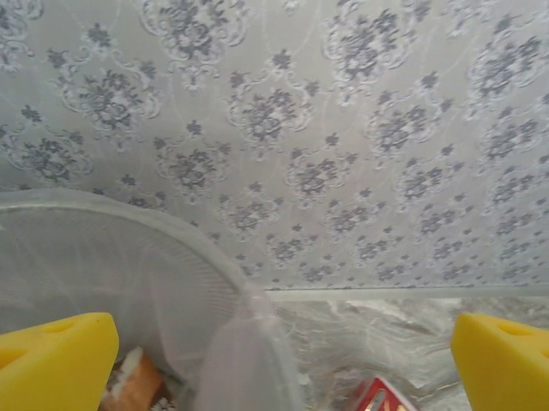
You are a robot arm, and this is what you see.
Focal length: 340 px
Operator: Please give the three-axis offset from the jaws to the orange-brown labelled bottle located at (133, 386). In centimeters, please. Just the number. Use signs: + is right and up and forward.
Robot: [-13.1, -20.0, +12.7]
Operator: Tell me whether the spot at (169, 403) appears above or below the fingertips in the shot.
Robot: below
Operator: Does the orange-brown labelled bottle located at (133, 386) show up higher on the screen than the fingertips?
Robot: no
